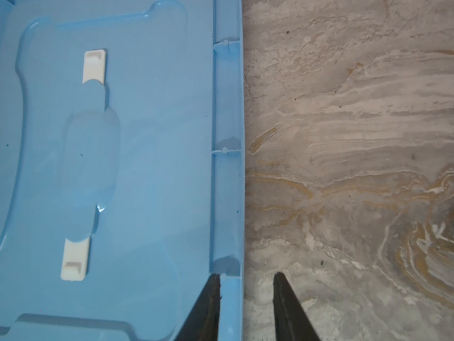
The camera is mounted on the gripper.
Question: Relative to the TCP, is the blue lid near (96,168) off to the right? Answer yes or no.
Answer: No.

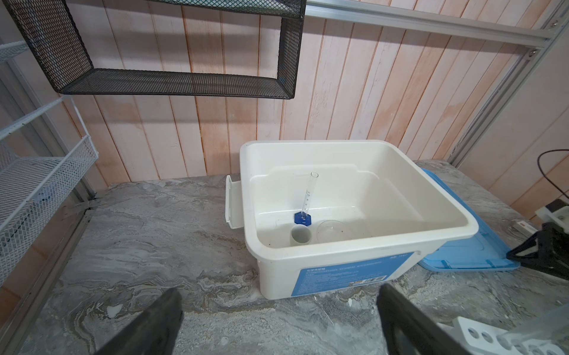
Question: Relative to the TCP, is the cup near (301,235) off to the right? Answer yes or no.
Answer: Yes.

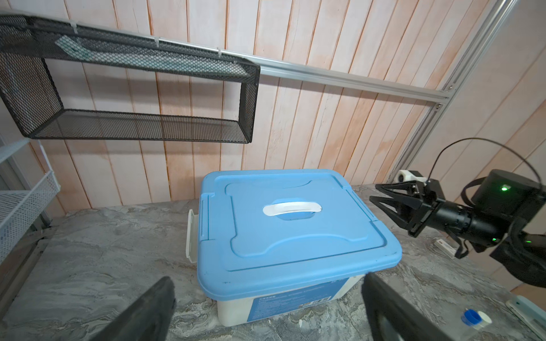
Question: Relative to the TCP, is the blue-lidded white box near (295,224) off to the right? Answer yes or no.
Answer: Yes.

